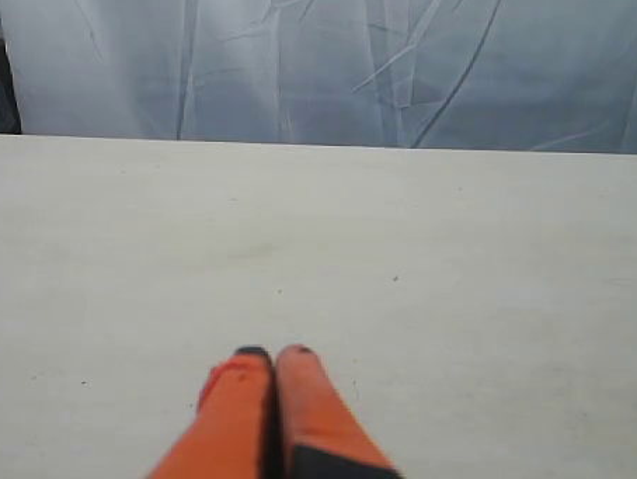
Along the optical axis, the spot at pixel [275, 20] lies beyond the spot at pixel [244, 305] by 12 in.
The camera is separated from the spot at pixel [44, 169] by 25 in.
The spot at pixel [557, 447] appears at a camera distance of 15 in.
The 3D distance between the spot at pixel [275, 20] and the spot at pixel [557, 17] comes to 12 in.
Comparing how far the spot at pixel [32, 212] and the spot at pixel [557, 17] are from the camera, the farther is the spot at pixel [557, 17].
